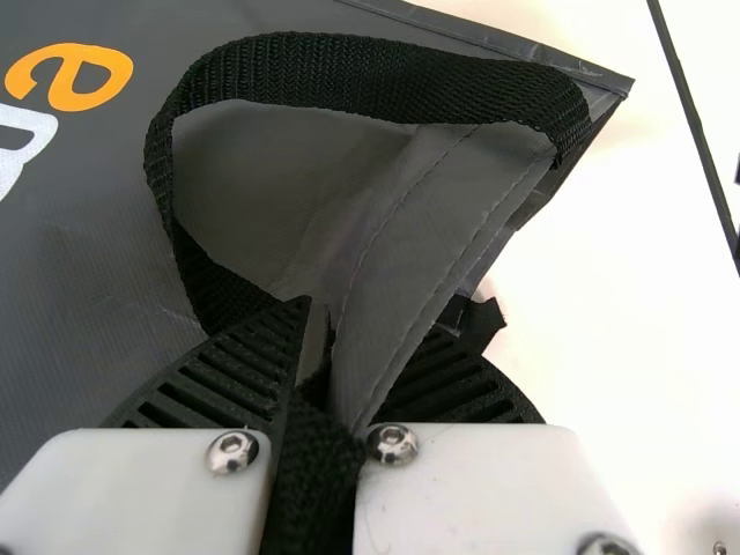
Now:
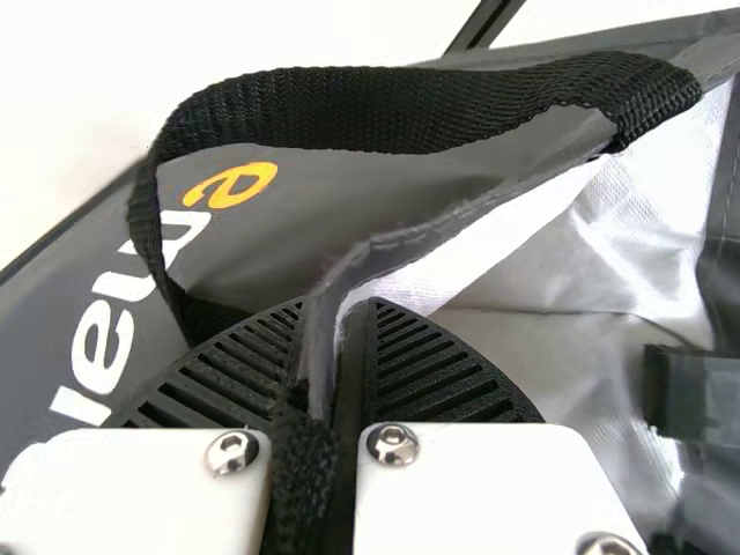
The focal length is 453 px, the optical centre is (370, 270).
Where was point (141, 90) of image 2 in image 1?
out of view
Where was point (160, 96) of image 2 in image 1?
out of view
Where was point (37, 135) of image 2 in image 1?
out of view
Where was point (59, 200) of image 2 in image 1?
out of view
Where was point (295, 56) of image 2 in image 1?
out of view
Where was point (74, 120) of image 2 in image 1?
out of view
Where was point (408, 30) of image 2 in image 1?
out of view
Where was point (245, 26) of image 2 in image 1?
out of view
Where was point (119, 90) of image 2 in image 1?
out of view
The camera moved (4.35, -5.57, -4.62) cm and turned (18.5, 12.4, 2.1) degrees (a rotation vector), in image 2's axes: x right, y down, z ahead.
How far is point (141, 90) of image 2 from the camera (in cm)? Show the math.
In image 1: out of view, so can't triangulate
Estimated depth: about 30.9 cm
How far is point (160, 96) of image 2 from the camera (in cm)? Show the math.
In image 1: out of view, so can't triangulate
Estimated depth: about 31.8 cm
